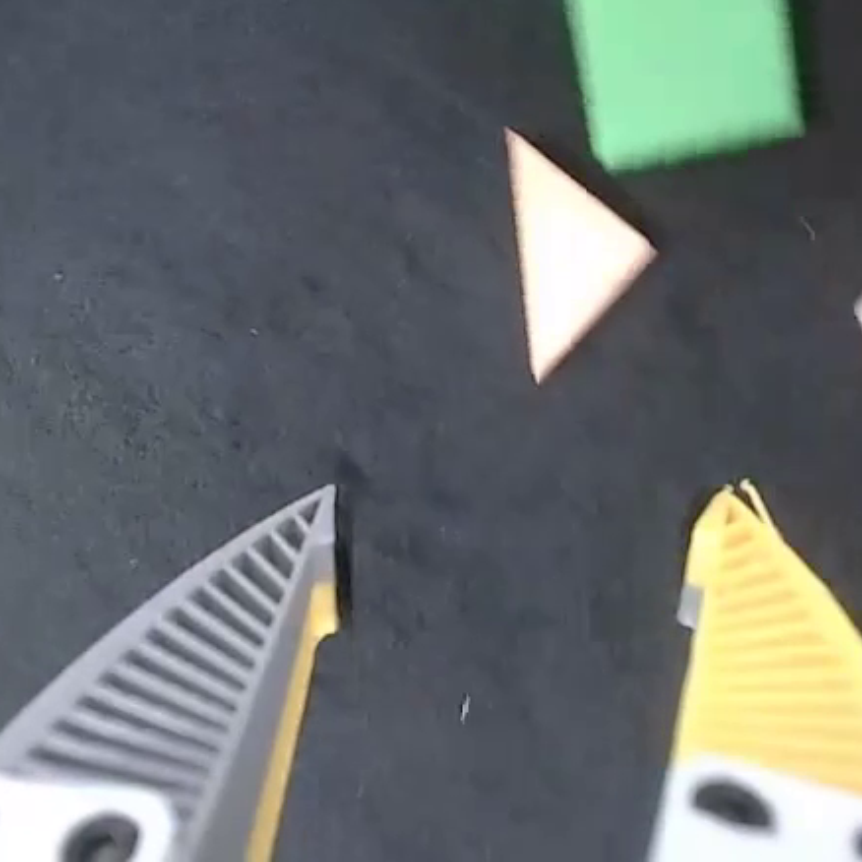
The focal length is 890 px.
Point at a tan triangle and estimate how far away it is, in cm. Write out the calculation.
Location: (581, 256)
Edges: (520, 256), (647, 242)
Span in the image = sqrt((647 - 520)**2 + (256 - 242)**2) = 128 px
Actual span ~ 2.6 cm
Depth = focal length * actual span / span in the image = 890 * 2.6 / 128 = 18.1 cm
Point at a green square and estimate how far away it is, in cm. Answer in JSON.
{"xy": [681, 44], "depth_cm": 16.3}
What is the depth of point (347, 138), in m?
0.20
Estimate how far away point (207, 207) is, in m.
0.21
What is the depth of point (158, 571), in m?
0.23
